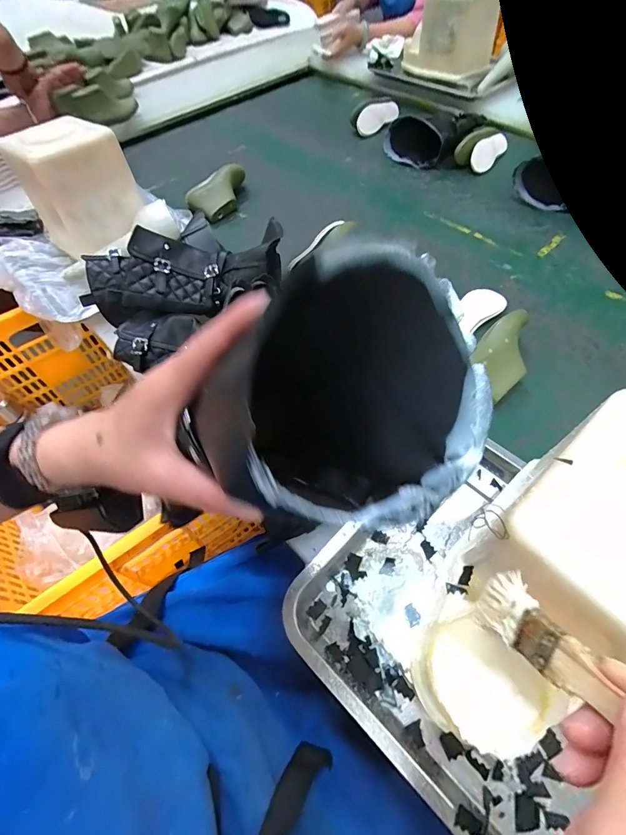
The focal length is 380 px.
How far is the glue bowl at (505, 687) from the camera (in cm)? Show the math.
Endpoints: (422, 636), (544, 736)
Real size: about 12.2 cm
Apparent size = sqrt((544 - 422)^2 + (736 - 636)^2) = 158 px
Depth = focal length * real size / apparent size = 380 * 12.2 / 158 = 29.3 cm
